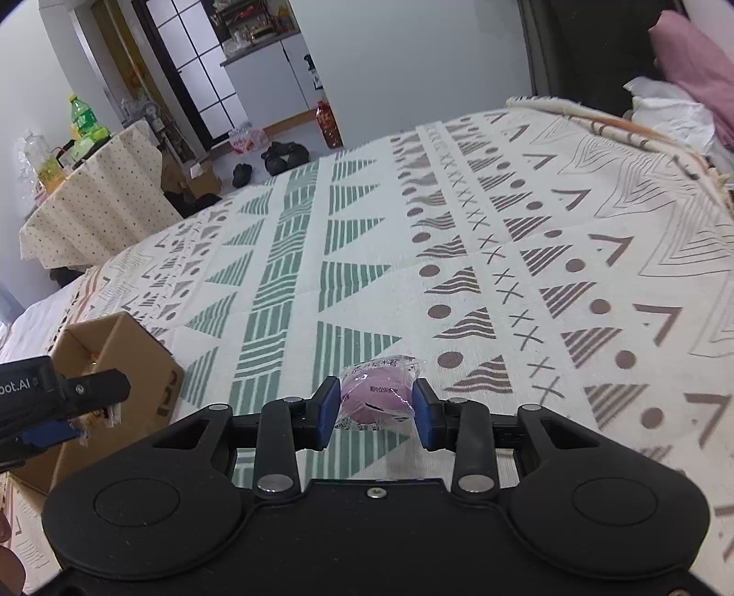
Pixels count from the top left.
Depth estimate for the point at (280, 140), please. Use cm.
Roughly 222.4 centimetres from the viewpoint.
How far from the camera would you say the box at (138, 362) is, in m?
Depth: 0.241 metres.
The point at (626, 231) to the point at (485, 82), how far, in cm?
Around 135.8 centimetres.
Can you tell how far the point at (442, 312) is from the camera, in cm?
26.2 centimetres from the camera.
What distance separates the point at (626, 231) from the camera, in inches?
It's 9.5 inches away.
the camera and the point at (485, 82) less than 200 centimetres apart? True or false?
True.
